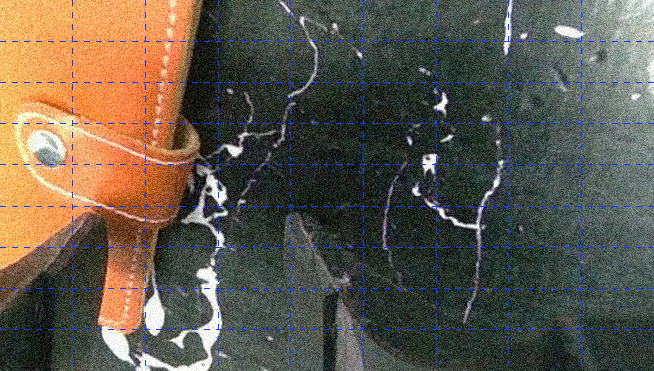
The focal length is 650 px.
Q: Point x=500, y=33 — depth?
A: That's 0.122 m.
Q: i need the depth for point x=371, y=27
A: That's 0.128 m.
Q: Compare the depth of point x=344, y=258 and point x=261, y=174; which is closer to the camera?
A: It looks like point x=344, y=258 is nearer.
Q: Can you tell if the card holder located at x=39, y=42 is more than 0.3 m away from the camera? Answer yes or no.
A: no
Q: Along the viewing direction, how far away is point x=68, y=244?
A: It's 0.115 m away.
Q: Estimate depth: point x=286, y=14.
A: Roughly 0.131 m.
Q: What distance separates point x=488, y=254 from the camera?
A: It's about 0.145 m away.
